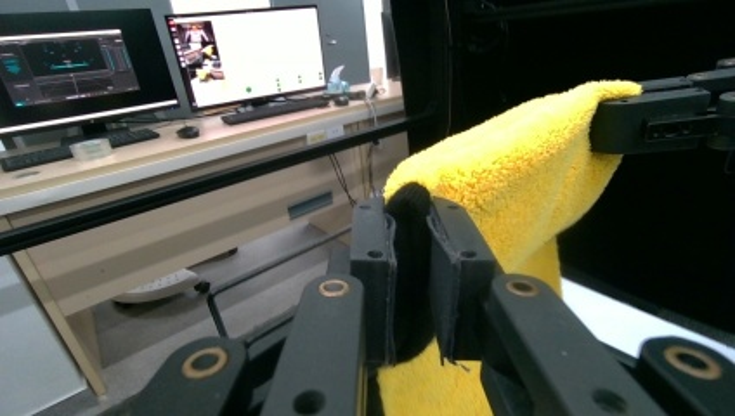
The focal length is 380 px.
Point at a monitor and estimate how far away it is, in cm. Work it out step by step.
Pixel: (248, 51)
Endpoints: (178, 63), (321, 46)
Size in pixels = sqrt((321 - 178)^2 + (63 - 46)^2) = 144 px
Real size: about 59.0 cm
Distance = focal length * real size / size in pixels = 380 * 59.0 / 144 = 155.7 cm
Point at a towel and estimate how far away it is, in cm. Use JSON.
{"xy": [517, 169], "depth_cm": 12.6}
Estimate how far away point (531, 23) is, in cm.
118.9
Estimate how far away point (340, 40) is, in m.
4.473
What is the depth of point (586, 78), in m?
1.113
